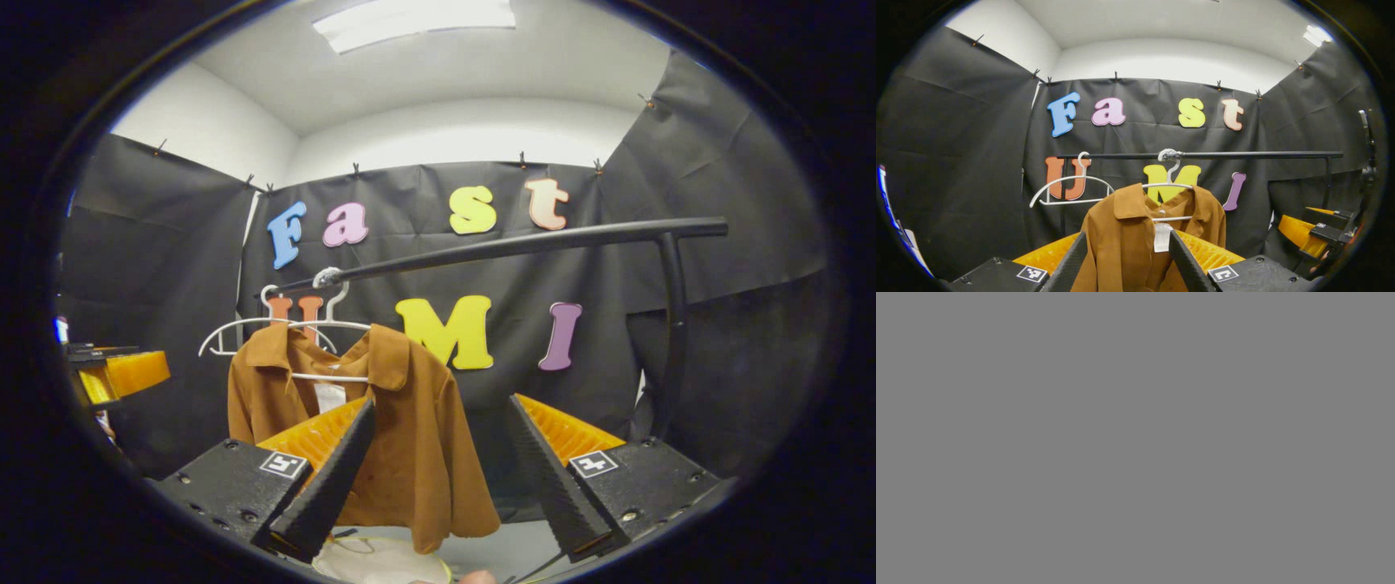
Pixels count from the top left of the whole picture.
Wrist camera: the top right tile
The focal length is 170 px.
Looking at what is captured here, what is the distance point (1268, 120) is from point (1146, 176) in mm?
959

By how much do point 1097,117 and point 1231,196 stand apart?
3.254ft

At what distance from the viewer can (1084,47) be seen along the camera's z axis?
2252mm

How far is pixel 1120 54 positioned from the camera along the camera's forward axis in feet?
6.900

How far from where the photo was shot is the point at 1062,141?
3.376 feet

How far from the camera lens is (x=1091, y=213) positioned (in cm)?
30.2

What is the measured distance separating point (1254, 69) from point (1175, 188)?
1956 millimetres

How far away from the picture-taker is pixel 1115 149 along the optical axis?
97.2cm

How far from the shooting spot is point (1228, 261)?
0.071 metres

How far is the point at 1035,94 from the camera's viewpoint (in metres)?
1.164

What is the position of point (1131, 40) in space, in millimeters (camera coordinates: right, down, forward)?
(-47, -1939, 2184)

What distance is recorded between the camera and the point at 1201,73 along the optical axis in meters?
1.718

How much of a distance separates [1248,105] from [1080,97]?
3.948ft

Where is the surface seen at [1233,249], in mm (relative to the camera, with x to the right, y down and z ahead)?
(600, 684, 682)

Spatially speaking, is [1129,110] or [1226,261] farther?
[1129,110]

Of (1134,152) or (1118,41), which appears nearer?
(1134,152)

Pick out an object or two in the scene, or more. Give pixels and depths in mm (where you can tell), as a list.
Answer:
- empty white hanger [1068, 188]
- brown collared shirt [1126, 262]: 288 mm
- black rail [1241, 154]: 287 mm

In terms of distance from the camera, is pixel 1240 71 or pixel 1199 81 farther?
pixel 1240 71
